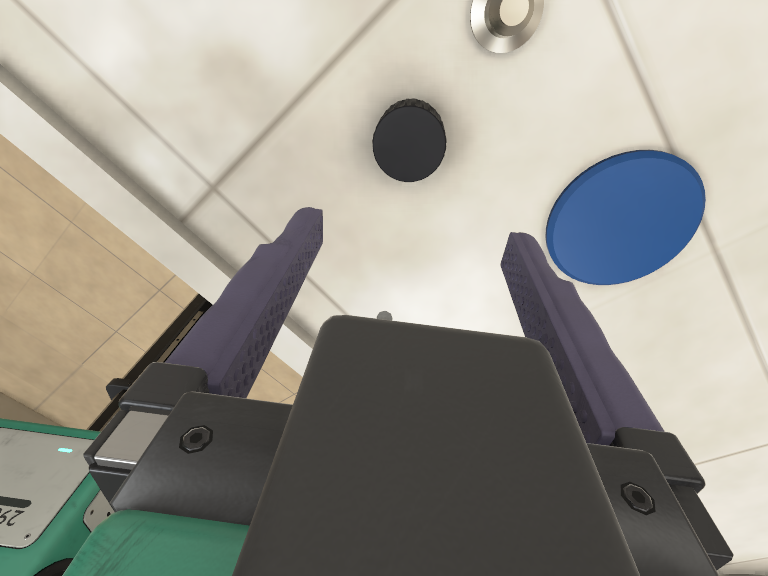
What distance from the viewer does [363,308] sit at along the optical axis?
377 millimetres

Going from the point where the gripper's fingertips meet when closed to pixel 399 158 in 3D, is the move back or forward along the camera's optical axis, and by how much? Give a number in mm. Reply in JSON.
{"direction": "forward", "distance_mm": 93}

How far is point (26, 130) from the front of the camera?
29.1 cm

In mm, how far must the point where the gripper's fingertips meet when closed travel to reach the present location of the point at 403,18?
171

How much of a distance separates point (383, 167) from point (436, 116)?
4.8 centimetres

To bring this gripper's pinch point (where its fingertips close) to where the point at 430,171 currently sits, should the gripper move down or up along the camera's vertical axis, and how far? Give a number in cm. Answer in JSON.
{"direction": "up", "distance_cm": 5.9}

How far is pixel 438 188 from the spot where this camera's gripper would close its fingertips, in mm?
152

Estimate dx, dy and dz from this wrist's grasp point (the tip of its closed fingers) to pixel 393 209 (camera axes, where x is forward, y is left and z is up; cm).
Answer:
(15.0, 0.5, 4.4)

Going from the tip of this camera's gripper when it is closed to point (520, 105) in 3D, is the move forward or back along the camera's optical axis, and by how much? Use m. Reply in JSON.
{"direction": "forward", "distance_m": 0.098}

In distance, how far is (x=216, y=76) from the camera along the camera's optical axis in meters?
0.272

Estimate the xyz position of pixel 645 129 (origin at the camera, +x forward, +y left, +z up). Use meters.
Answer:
(0.266, -0.186, 0.113)

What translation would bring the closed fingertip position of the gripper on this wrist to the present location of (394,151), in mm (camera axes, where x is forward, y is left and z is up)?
(91, 6, 71)

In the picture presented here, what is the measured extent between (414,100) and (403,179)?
5.3 centimetres

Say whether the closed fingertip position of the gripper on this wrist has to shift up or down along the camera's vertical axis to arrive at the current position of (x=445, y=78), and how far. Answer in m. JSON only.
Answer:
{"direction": "up", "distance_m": 0.123}

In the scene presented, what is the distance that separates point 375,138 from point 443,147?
4.6 cm

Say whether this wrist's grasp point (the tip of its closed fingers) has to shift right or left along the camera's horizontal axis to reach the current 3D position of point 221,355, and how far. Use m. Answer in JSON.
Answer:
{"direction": "left", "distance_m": 0.051}

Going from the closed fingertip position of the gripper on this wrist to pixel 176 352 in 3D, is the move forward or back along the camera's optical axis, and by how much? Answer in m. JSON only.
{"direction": "back", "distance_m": 0.081}

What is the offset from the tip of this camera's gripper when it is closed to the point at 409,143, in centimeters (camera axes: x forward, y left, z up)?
(8.7, -0.4, 7.5)

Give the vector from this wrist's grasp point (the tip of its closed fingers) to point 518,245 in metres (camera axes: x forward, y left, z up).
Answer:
(-0.017, -0.041, -0.006)

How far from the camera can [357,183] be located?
30.7 centimetres
